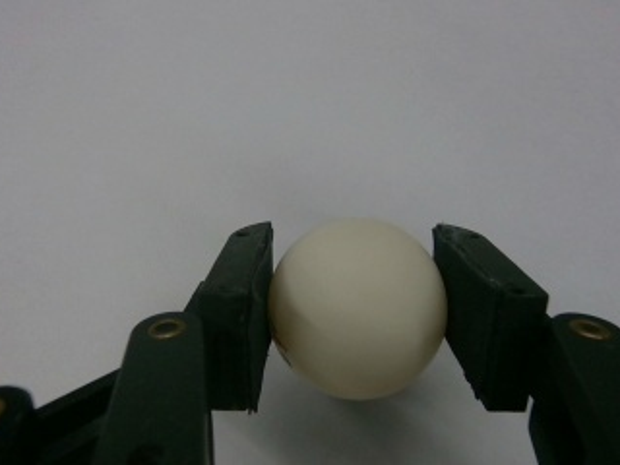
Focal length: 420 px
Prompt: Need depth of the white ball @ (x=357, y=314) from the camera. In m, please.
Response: 0.071

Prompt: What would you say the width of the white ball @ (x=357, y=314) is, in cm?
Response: 3.3

